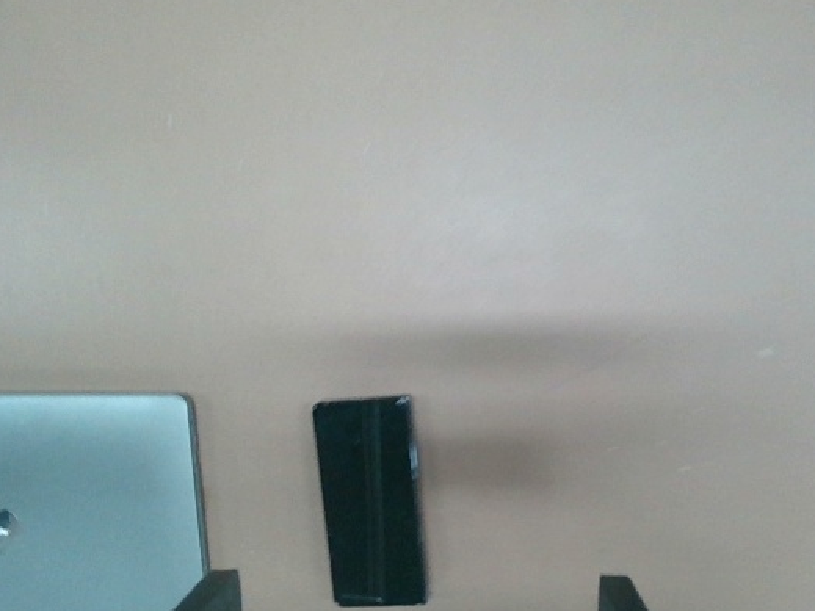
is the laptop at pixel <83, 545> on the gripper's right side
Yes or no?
No
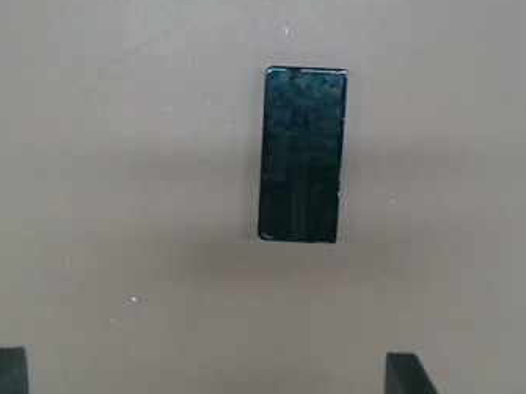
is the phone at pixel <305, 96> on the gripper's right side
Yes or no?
Yes
